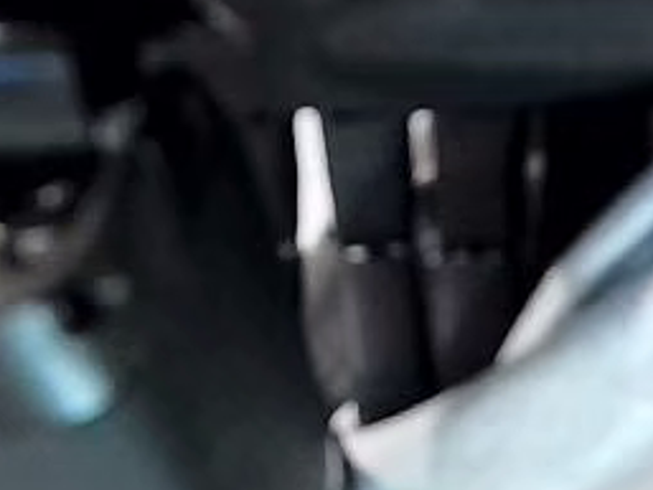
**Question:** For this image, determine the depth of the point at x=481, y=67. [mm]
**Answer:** 61

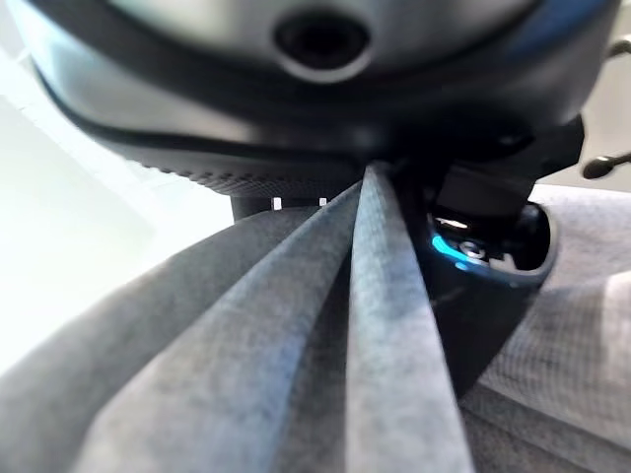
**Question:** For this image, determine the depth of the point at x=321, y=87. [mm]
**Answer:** 58

